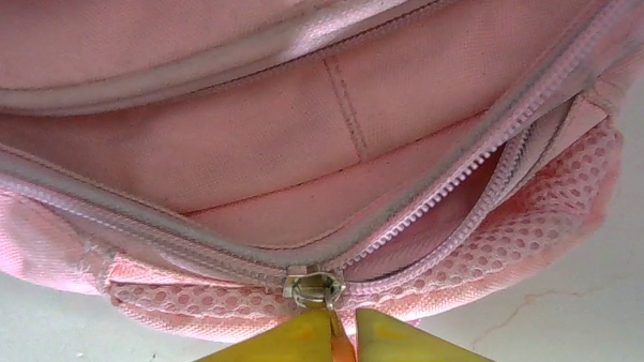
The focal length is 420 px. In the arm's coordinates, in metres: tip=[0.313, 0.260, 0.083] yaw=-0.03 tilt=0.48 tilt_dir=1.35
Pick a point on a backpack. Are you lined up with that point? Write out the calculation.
Backpack: pixel (260, 123)
Spot straight below the gripper: (337, 301)
Gap right in the image ≈ -0.024 m
Gap up in the image ≈ 0.052 m
Image right, in the arm's axes = (cos(yaw), sin(yaw)) = (cos(-0.03), sin(-0.03)) = (1.000, -0.030)
Image up, in the arm's axes = (-sin(yaw), cos(yaw)) = (0.030, 1.000)
Move = gap right × image right + gap up × image up = -0.024 × (1.000, -0.030) + 0.052 × (0.030, 1.000) = (-0.022, 0.053) m
Target = tip + move = (0.313, 0.260) + (-0.022, 0.053) = (0.291, 0.313) m
Distance to move = √((-0.022)² + 0.053²) = 0.057 m
Lined up (within 0.02 m)? 0.057 ≥ 0.02, so no
